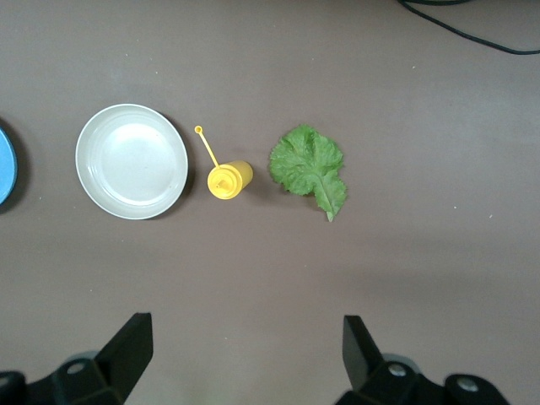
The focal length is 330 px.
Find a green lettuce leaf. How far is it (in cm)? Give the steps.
Pixel: (306, 159)
Opposite edges: (277, 142), (346, 191)
Size in the image = sqrt((346 - 277)^2 + (191 - 142)^2) = 85 px
Actual size: about 14.6 cm
Depth = focal length * actual size / size in the image = 330 * 14.6 / 85 = 56.7 cm
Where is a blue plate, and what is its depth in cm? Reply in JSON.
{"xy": [8, 160], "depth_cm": 57.7}
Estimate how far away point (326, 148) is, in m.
0.545
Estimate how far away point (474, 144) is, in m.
0.549
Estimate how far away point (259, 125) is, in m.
0.563
